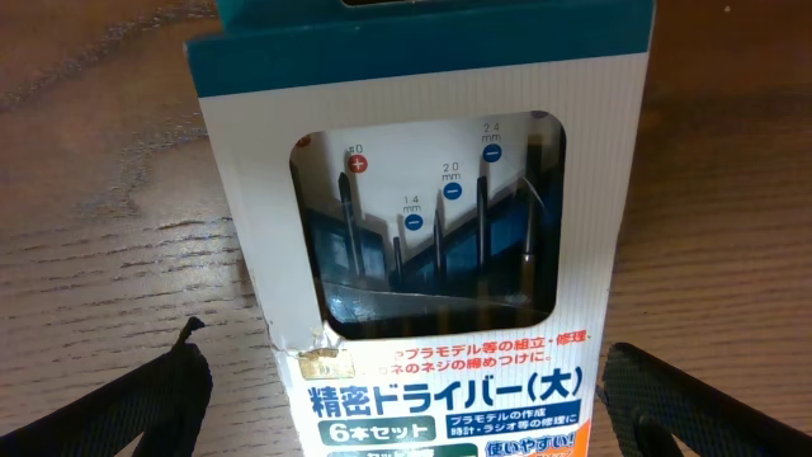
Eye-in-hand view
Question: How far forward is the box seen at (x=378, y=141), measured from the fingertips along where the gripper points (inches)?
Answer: 0.6

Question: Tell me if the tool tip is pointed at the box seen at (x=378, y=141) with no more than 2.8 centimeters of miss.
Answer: No

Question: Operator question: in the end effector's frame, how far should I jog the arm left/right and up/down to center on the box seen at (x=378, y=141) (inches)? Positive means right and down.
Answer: [-0.2, -2.0]

